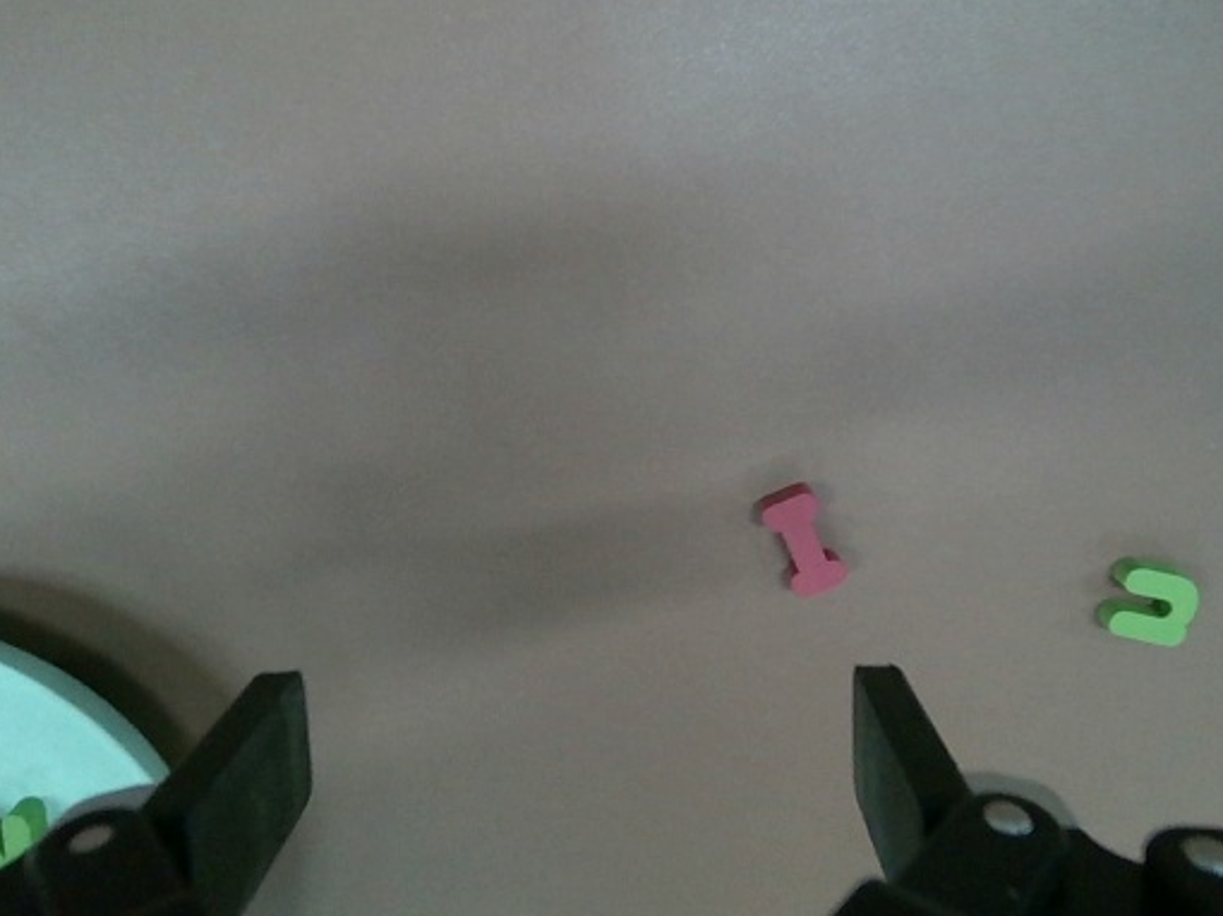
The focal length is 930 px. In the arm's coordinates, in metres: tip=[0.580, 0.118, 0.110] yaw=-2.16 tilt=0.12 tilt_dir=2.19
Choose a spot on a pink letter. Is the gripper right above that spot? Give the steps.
Pink letter: at (802, 538)
Where the gripper would land: (618, 456)
Offset right in the image ≈ 0.054 m
Offset up in the image ≈ -0.024 m
Image right, in the arm's axes = (cos(yaw), sin(yaw)) = (cos(-2.16), sin(-2.16)) = (-0.556, -0.831)
Image up, in the arm's axes = (-sin(yaw), cos(yaw)) = (0.831, -0.556)
Move = offset right × image right + offset up × image up = 0.054 × (-0.556, -0.831) + (-0.024) × (0.831, -0.556) = (-0.050, -0.032) m
Target = tip + move = (0.580, 0.118) + (-0.050, -0.032) = (0.530, 0.086) m
Length of the move = √((-0.050)² + (-0.032)²) = 0.059 m
Lined up (within 0.02 m)? 0.059 ≥ 0.02, so no
